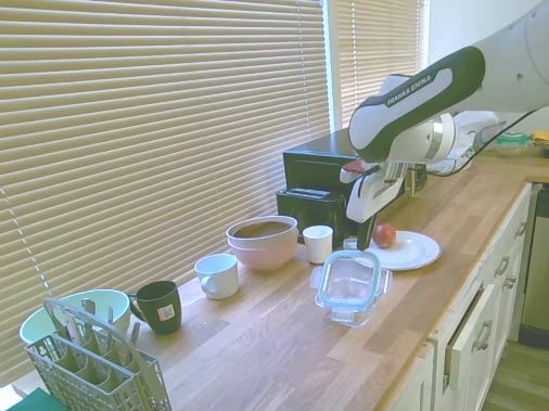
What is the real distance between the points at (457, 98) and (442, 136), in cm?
15.6
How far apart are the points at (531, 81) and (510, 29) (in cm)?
6.5
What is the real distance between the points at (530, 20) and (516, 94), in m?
0.08
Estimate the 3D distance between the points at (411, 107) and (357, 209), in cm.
23.9
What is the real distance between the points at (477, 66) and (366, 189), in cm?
30.2
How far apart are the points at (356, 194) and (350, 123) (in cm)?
13.7
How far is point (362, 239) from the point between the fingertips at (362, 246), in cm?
2.5
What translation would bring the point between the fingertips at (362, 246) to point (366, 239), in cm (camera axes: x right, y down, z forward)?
0.5, -1.5, -2.5
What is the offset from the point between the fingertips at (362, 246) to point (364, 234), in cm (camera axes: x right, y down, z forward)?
0.1, -2.4, -2.8
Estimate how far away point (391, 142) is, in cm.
63.2
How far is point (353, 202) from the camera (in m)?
0.77
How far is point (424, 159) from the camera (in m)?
0.70
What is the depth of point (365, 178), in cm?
75.6
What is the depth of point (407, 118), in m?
0.58
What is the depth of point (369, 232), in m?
0.88
